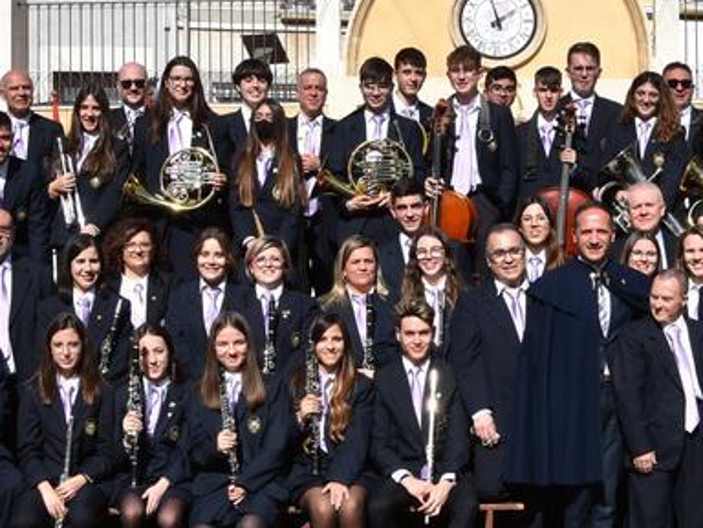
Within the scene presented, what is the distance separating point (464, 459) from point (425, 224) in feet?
4.65

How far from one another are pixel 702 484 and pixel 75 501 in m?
2.49

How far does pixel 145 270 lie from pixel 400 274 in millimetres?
1176

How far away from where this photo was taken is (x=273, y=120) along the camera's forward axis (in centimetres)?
896

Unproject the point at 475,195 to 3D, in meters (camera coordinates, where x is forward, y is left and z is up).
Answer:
(9.29, -0.65, 0.36)

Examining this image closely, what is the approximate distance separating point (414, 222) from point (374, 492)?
4.97ft

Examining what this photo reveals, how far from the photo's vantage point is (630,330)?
281 inches

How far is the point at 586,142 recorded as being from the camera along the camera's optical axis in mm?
9355

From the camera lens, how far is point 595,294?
288 inches

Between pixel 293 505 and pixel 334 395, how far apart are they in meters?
0.47

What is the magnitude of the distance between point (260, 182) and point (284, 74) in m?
9.12

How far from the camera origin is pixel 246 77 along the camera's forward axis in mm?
8822

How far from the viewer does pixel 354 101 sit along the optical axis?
13989mm

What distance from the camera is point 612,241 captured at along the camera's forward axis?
774 centimetres

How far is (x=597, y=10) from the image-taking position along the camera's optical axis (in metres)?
14.6

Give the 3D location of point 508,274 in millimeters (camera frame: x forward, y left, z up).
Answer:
(7302, -643, -41)

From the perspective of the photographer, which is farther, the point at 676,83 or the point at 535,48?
the point at 535,48

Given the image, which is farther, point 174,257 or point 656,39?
point 656,39

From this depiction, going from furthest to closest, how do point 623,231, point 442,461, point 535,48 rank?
point 535,48
point 623,231
point 442,461

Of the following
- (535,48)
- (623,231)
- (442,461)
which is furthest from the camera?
(535,48)

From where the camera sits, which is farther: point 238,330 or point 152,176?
point 152,176

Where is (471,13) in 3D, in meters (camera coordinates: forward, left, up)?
(14.46, -0.98, 2.04)

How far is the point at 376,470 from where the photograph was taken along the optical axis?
725 cm
